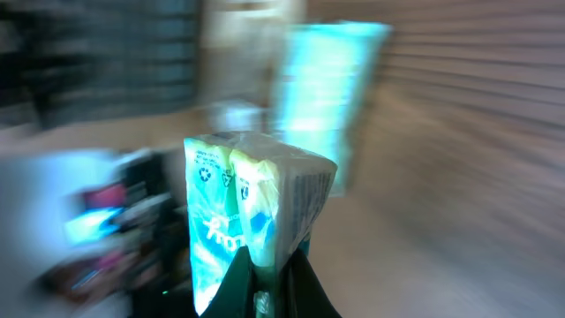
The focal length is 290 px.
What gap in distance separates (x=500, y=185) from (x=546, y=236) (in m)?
0.027

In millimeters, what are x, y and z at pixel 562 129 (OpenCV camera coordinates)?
(118, -12, 119)

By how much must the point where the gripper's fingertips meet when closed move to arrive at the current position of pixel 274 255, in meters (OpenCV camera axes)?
(-0.001, -0.008, -0.016)

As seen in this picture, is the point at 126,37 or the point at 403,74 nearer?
the point at 403,74

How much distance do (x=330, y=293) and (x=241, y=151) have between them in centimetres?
22.3

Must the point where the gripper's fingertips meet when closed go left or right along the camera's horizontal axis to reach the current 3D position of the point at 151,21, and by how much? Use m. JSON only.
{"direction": "left", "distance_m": 0.189}

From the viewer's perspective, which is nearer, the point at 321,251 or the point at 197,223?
the point at 197,223

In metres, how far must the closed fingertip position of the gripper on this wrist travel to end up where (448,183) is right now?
0.120

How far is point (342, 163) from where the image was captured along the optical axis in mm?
240

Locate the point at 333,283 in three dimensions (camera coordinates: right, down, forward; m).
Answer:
(0.048, 0.115, 0.260)

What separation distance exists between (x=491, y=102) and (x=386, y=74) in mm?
71

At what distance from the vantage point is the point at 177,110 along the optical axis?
52.9 cm

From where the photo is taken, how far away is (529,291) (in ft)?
0.432

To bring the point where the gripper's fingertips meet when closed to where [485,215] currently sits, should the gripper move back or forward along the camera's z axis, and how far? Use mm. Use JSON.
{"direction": "forward", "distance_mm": 51}

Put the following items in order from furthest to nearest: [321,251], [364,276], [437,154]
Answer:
[321,251] > [364,276] > [437,154]

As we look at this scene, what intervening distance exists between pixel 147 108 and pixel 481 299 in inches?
19.93

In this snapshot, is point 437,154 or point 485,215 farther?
point 437,154

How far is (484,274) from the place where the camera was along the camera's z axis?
0.148 meters

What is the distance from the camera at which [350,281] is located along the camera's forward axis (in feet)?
0.784

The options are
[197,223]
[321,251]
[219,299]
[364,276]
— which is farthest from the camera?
[321,251]

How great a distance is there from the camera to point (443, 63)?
0.162 meters

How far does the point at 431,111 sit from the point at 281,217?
0.135m

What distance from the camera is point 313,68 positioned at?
22.9 cm

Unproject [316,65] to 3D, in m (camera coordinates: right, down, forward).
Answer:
(0.029, -0.072, 0.224)

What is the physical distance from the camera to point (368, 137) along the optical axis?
0.214m

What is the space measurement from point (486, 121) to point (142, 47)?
1.470 ft

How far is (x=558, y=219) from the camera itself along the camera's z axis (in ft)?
0.400
